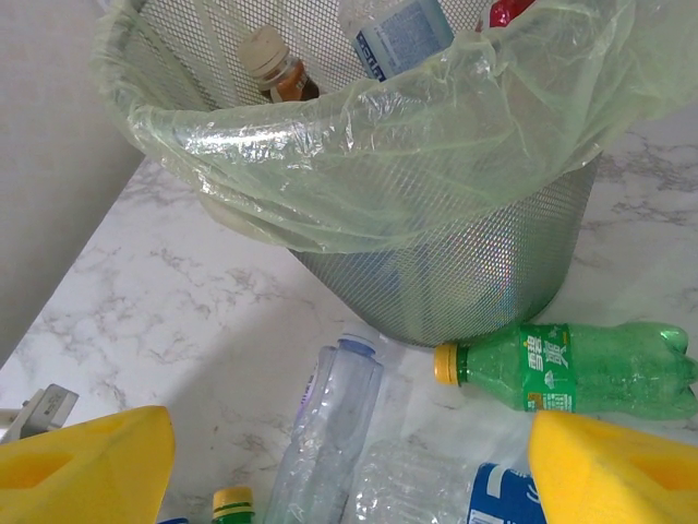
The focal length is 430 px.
Operator: Are the camera and the spot at (453, 214) separated by more than 400 mm?
Robot: no
Operator: Which lies at the greater depth: the green bottle at (573, 366) or the spot at (682, 301)?
Robot: the spot at (682, 301)
Operator: Which is closer to where the photo was taken from, the spot at (673, 462) or the spot at (33, 385)?
Robot: the spot at (673, 462)
Operator: Estimate depth: the spot at (47, 459).
Robot: 71 mm
Operator: What's the depth of the spot at (250, 302) in this frame?
Robot: 467 mm
Operator: What's the depth to the spot at (48, 54)?
Robot: 625 mm
Operator: Quick check: how far is the spot at (47, 459) from the green bottle at (573, 366)?
Robot: 279 mm
